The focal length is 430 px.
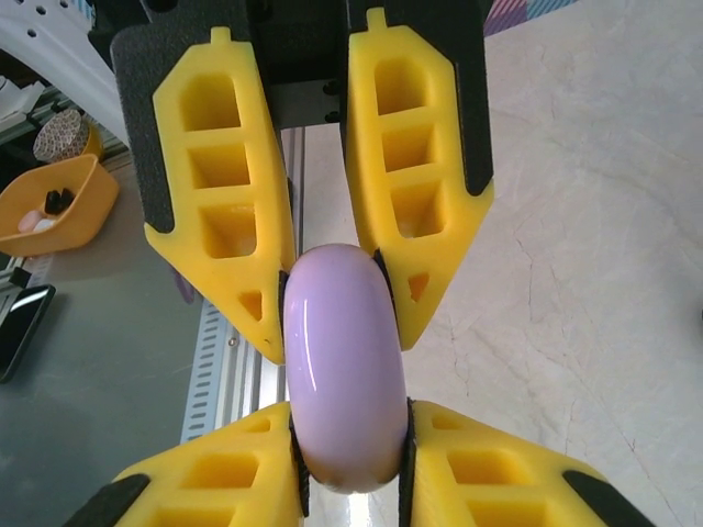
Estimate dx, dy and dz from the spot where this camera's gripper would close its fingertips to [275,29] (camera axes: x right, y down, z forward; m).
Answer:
(-0.017, -0.087, 0.002)

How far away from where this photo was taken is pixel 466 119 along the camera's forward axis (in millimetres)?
83

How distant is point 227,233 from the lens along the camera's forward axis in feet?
0.294

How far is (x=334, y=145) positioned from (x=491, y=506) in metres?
0.572

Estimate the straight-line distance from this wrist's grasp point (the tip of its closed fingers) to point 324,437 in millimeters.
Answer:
23

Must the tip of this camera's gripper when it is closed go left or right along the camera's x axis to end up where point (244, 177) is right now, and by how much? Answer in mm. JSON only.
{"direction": "left", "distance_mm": 22}

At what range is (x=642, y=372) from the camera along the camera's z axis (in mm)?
312

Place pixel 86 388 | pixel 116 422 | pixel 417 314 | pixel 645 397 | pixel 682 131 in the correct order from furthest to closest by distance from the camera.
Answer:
pixel 86 388 > pixel 116 422 > pixel 682 131 > pixel 645 397 > pixel 417 314

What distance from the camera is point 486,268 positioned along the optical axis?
0.405 metres

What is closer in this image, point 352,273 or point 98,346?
point 352,273

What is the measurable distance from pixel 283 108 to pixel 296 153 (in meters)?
0.509

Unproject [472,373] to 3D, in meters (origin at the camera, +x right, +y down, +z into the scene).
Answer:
(0.105, 0.091, 0.359)

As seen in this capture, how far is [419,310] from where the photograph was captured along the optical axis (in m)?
0.087

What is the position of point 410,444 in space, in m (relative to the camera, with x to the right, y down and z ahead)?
(0.011, 0.031, 0.075)

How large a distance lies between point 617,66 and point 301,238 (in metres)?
0.404

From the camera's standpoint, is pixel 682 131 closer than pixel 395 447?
No

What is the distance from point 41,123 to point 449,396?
120.8cm

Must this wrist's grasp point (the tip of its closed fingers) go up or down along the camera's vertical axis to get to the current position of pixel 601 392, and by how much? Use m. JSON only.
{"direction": "down", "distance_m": 0.059}

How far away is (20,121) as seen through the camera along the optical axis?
42.01 inches

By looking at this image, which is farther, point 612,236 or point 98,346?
point 98,346

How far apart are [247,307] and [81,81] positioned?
0.369 m

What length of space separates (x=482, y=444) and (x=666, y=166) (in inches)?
17.10

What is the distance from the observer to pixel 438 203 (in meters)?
0.088

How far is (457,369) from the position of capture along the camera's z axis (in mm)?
366

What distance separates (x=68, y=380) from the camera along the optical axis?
548 millimetres

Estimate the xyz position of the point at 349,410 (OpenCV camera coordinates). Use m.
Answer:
(0.001, 0.024, 0.071)

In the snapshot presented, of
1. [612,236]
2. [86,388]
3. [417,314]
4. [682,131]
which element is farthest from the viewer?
[86,388]
